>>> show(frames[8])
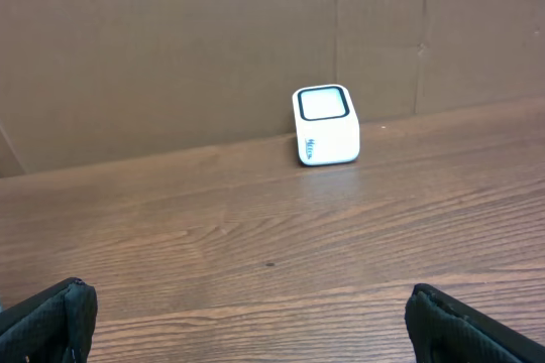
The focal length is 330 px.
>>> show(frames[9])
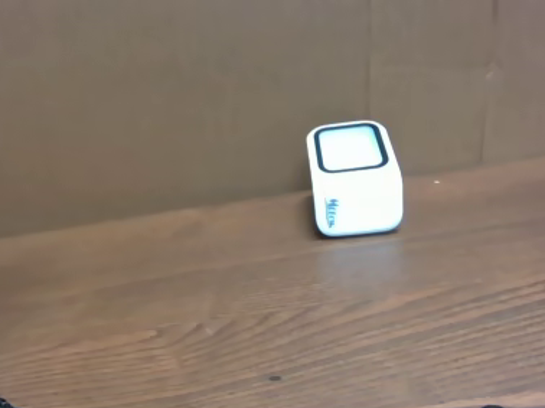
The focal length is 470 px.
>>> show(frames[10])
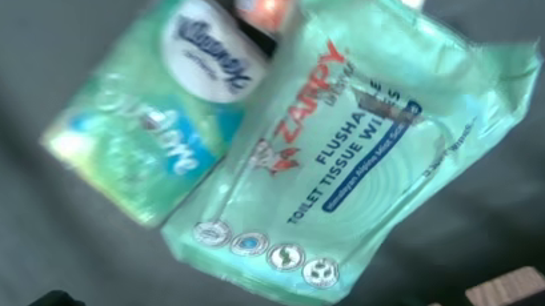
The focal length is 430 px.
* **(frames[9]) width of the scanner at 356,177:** 0.091 m.
